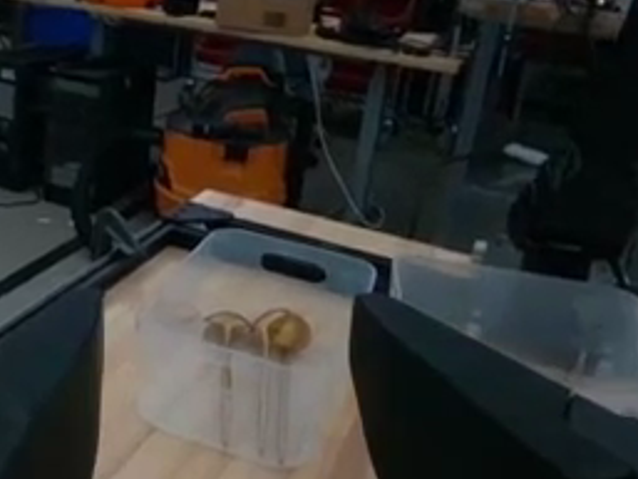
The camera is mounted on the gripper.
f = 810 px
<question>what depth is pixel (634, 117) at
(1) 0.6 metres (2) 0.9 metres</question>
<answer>1</answer>
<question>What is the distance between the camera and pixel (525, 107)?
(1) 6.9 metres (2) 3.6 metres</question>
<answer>2</answer>
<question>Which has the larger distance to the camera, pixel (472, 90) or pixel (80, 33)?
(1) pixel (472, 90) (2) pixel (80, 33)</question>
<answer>2</answer>
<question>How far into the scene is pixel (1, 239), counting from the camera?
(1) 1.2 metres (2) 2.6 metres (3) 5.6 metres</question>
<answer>2</answer>
